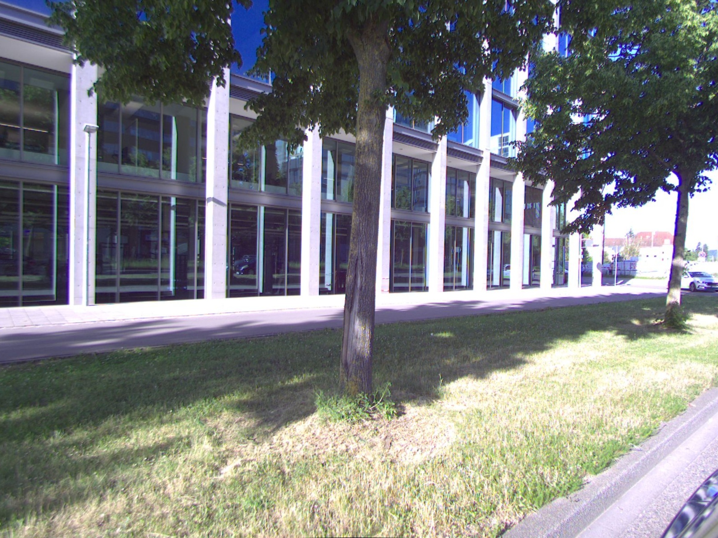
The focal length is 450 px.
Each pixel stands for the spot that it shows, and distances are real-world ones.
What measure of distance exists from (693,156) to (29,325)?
14843mm

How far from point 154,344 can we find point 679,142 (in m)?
13.2

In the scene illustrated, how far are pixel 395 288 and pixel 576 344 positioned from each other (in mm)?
14692

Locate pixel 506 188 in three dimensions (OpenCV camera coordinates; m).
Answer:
(10.48, -5.48, 31.59)

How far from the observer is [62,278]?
1458cm

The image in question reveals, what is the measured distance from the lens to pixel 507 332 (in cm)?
911

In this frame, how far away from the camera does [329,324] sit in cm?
1007

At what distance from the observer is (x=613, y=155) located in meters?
9.97

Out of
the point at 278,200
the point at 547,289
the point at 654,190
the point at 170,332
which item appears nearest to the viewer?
the point at 170,332

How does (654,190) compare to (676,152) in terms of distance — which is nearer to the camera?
(676,152)

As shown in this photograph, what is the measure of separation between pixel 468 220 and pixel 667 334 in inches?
670

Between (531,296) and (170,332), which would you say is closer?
(170,332)

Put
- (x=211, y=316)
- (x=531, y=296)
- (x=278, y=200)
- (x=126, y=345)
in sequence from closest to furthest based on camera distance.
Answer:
1. (x=126, y=345)
2. (x=211, y=316)
3. (x=278, y=200)
4. (x=531, y=296)

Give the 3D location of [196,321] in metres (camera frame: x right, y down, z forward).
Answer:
(-3.58, 1.11, 9.80)

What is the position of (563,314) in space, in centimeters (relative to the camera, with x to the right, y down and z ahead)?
(583, 124, 1270)

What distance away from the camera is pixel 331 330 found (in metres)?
9.57

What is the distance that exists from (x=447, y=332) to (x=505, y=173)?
68.7ft

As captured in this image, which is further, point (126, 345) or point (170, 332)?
point (170, 332)

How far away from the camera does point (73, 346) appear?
7.08 m

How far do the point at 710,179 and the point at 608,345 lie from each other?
6237 mm

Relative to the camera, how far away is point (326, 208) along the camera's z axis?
758 inches

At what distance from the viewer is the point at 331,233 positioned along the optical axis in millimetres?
21784

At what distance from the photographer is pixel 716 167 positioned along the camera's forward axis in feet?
38.7
